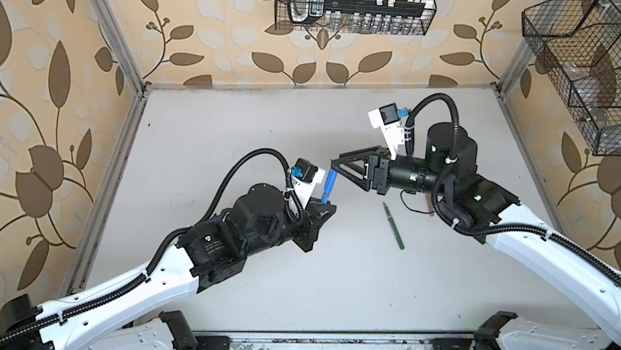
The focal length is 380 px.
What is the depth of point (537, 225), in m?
0.511
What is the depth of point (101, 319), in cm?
44.2
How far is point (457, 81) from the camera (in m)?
1.245
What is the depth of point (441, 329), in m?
0.788
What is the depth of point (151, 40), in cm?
112.9
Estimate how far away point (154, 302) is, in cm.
48.8
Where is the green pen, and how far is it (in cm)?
(395, 233), 91.3 cm
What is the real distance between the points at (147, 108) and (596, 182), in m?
1.211
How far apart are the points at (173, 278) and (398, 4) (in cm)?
69.4
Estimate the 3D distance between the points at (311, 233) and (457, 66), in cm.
82.7
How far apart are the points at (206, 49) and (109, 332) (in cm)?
83.8
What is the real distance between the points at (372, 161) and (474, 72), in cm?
76.6
